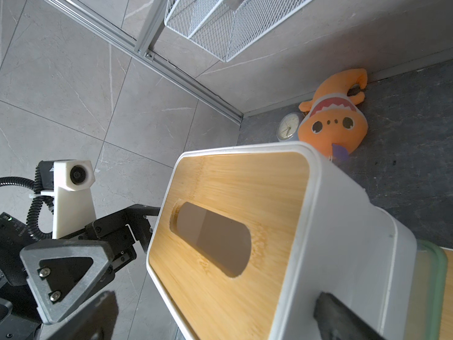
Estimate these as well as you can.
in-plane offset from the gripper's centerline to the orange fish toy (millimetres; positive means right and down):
214, -4
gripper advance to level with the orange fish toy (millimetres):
337
